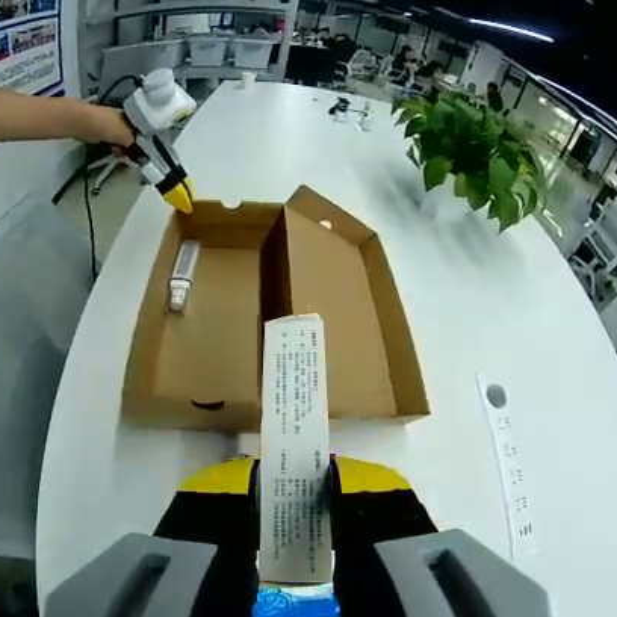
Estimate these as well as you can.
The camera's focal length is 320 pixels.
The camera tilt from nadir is 40°.
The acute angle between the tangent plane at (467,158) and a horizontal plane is 77°.
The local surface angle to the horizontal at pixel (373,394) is 31°.
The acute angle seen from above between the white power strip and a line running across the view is 81°.
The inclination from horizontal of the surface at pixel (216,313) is 1°.
